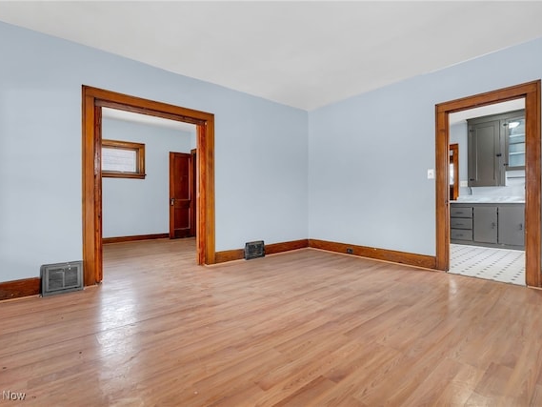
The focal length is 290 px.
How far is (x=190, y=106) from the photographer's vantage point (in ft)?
13.3

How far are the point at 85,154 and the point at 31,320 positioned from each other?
1721mm

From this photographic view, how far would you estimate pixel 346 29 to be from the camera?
285cm

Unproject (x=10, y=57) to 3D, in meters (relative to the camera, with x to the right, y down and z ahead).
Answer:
(-2.52, -1.41, 2.86)

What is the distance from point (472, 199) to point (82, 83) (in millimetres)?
7148

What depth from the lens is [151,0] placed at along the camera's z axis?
8.06ft

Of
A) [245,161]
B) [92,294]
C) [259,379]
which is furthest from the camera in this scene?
[245,161]

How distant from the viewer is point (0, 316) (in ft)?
7.93

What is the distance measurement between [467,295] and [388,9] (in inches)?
110

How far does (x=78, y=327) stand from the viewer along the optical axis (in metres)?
2.22

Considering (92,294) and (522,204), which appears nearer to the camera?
(92,294)

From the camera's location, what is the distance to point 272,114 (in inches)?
199

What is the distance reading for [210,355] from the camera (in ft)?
5.90

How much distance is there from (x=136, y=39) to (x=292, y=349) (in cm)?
330

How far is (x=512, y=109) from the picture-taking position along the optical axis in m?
5.41

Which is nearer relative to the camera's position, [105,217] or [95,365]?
[95,365]

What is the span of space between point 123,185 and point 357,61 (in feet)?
17.9

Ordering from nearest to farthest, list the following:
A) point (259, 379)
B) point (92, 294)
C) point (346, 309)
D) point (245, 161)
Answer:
point (259, 379) < point (346, 309) < point (92, 294) < point (245, 161)

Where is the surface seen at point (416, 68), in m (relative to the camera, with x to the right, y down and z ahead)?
(1.91, -1.77, 3.74)

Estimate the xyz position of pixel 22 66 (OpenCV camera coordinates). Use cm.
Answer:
(-245, -135, 291)

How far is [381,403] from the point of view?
135 cm

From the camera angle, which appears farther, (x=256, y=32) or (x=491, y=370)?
(x=256, y=32)

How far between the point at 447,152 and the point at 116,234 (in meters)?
6.44
